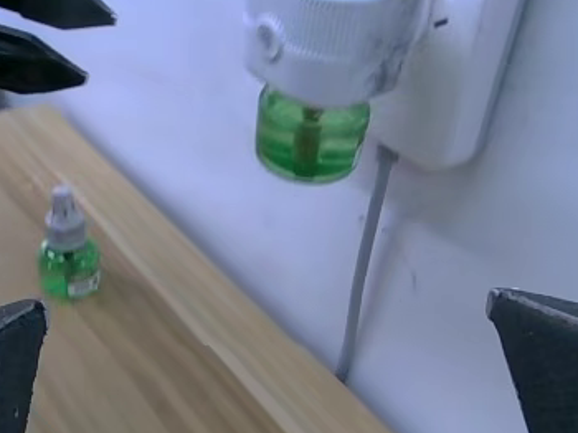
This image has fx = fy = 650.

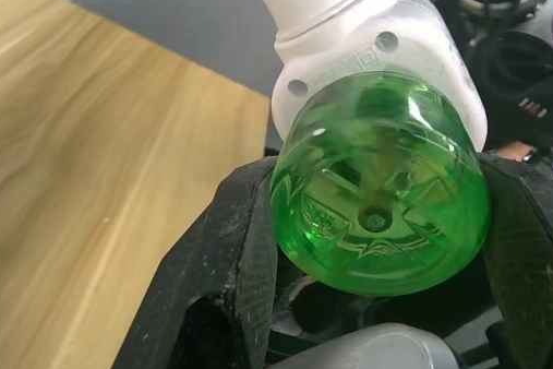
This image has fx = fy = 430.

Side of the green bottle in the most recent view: right.
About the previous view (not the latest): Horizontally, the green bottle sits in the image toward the left.
